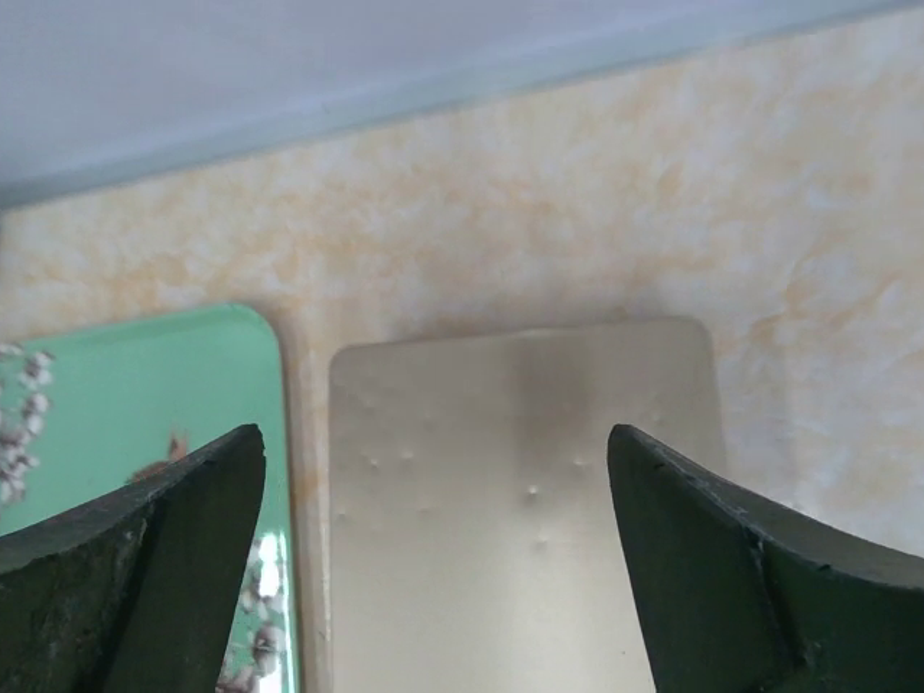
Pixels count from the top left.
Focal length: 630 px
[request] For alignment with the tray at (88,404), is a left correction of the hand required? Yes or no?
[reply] Yes.
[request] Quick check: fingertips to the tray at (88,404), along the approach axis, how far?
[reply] Roughly 19.3 cm.
